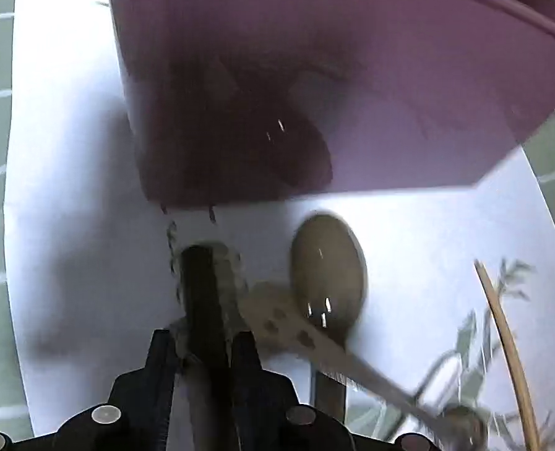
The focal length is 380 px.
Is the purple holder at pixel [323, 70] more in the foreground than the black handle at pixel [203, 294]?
yes

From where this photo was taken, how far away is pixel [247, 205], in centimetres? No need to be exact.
15 centimetres

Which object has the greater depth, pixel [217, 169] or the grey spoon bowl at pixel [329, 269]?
the grey spoon bowl at pixel [329, 269]

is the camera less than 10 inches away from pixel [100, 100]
yes

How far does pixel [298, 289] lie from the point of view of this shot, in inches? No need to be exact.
6 inches

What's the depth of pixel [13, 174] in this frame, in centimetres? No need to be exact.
13 centimetres

